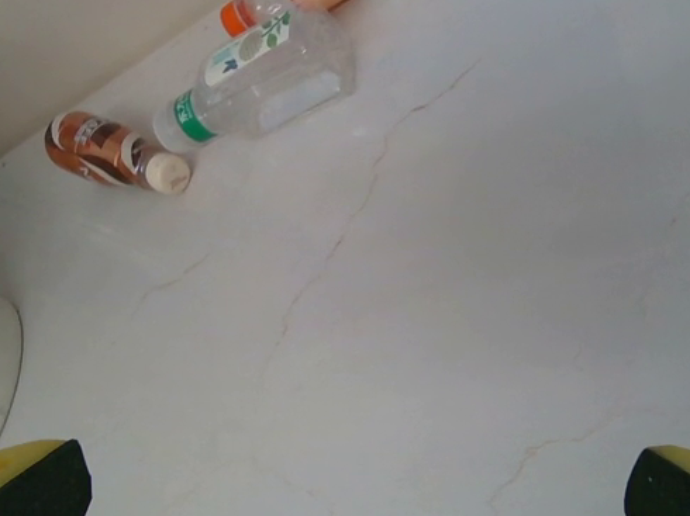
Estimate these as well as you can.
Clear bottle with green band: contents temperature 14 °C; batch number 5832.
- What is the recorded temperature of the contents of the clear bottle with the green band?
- The recorded temperature of the contents is 14 °C.
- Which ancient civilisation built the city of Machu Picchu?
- Machu Picchu was built by the Inca civilisation.
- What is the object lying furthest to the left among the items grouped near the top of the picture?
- It is a brown bottle with a pale cap.
- What would you say the width of the brown bottle located at (x=114, y=149) is? In m, please.
- Width-wise, the brown bottle located at (x=114, y=149) comes in at 0.054 metres.
- please estimate depth for the brown bottle located at (x=114, y=149)
In m, please.
- Measured from the camera, the brown bottle located at (x=114, y=149) is 0.462 metres away.
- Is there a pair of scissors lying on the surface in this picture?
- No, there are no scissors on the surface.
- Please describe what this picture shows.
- The picture shows several bottles lying near the edge of a pale, marble-patterned surface, with the yellow and dark tips of a gripper visible at the lower corners.
